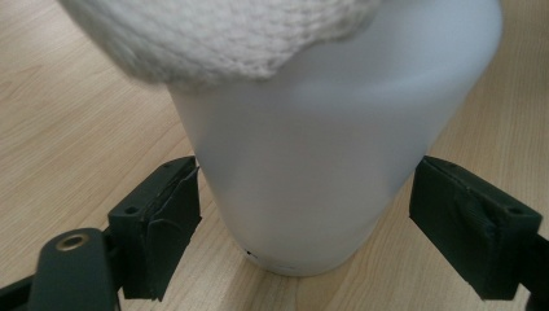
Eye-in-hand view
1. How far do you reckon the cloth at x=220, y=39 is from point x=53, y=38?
0.306 m
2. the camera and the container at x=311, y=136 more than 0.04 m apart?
yes
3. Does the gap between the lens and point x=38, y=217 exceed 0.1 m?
yes
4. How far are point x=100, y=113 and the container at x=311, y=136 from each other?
0.199 m
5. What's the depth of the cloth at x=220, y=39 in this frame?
0.044 m
